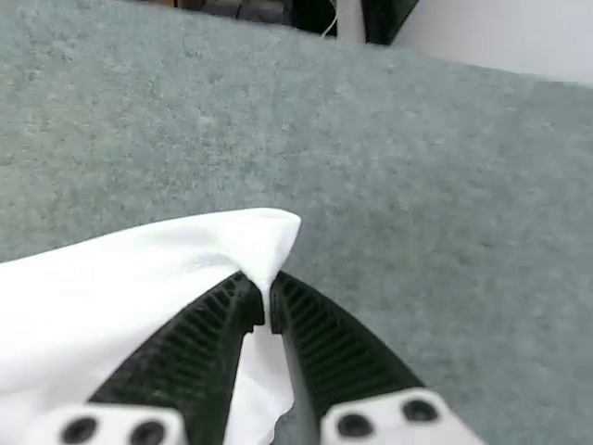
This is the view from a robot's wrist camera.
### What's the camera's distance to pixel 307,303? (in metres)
0.118 metres from the camera.

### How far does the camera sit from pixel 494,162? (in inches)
Looks like 15.6 inches.

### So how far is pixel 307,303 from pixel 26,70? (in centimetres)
My estimate is 35.7 centimetres.

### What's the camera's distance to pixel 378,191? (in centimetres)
About 37.0 centimetres from the camera.

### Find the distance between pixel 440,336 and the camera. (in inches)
Approximately 13.6 inches.

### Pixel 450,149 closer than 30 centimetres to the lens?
no

